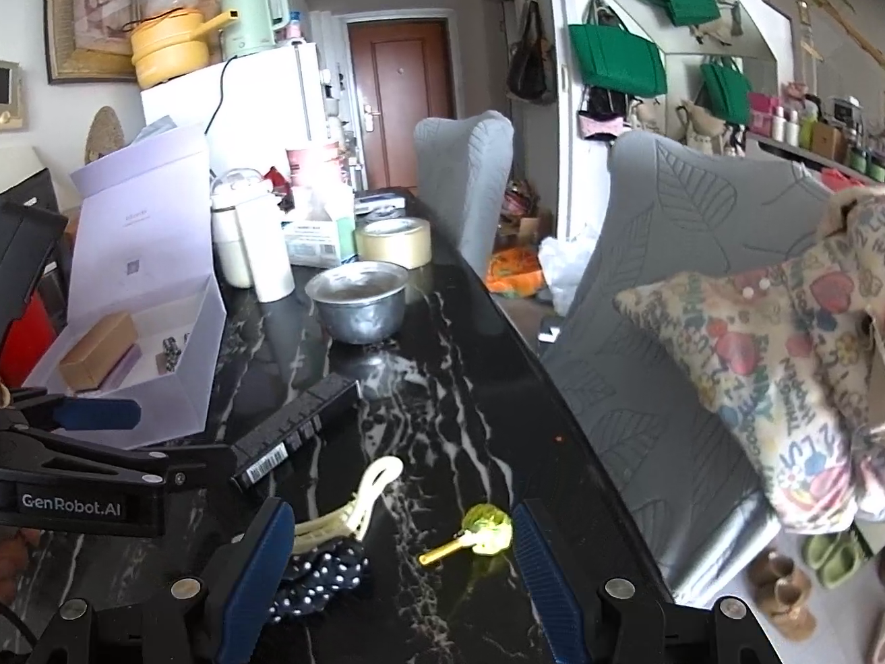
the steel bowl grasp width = 8.2 centimetres.
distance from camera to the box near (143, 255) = 43.8 centimetres.
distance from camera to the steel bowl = 34.1 centimetres.
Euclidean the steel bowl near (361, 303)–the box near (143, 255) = 33.1 centimetres.
